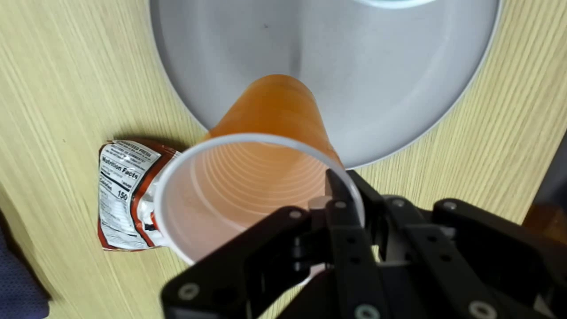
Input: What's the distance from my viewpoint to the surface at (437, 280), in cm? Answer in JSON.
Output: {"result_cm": 8.1}
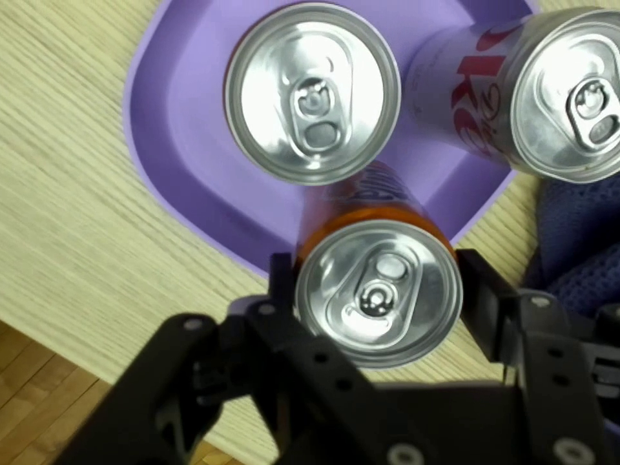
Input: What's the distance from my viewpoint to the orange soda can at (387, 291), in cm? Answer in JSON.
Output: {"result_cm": 15.7}
